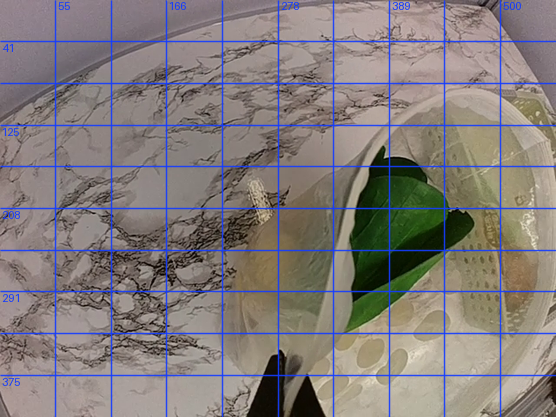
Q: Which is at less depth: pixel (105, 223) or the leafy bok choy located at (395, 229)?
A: leafy bok choy located at (395, 229)
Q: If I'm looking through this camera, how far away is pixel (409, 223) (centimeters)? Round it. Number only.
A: 11
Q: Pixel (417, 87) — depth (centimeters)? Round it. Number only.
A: 37
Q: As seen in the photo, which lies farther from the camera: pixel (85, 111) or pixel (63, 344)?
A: pixel (85, 111)
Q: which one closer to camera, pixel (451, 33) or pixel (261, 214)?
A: pixel (261, 214)
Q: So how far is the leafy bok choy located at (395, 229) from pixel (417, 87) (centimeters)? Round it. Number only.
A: 35
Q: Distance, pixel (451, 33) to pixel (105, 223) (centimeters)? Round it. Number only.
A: 63
